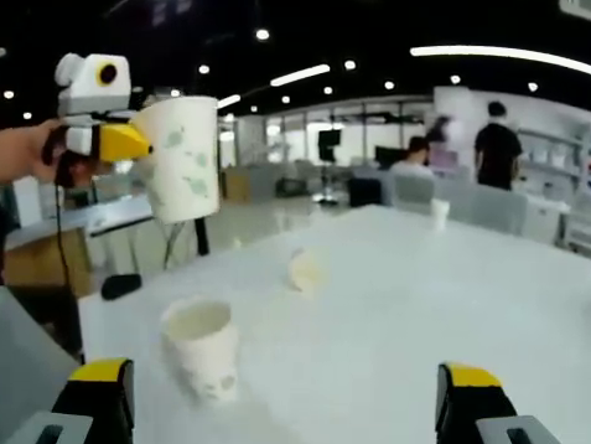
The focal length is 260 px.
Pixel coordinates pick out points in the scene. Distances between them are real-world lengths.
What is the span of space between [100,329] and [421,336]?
1.673 ft

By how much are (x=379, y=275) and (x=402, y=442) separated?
0.365 m

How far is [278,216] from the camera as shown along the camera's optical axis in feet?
14.360

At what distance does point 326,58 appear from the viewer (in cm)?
394.1

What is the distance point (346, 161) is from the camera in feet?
19.322

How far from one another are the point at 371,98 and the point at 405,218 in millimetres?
5228

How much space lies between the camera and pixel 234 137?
18.914 ft

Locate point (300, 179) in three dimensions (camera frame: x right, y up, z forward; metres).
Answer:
(0.117, 0.967, 5.868)

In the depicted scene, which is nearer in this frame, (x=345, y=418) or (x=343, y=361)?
(x=345, y=418)

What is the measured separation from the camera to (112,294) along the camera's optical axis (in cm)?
41.7

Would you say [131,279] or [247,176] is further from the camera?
[247,176]

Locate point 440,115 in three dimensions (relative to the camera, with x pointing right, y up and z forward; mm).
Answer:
(1766, 1332, 2669)

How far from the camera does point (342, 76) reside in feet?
16.915

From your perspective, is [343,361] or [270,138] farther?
[270,138]

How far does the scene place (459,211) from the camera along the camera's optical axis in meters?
0.948

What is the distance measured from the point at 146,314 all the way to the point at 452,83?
5.352m

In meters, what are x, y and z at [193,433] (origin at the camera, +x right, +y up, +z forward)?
(-0.097, -0.201, 0.177)

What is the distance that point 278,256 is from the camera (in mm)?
630

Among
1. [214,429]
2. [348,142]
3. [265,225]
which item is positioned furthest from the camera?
[348,142]

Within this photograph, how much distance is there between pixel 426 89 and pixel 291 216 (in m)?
3.815

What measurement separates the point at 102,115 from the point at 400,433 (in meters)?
0.432

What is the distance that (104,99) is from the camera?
19.0cm

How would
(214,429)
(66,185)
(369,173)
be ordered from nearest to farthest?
(214,429)
(66,185)
(369,173)
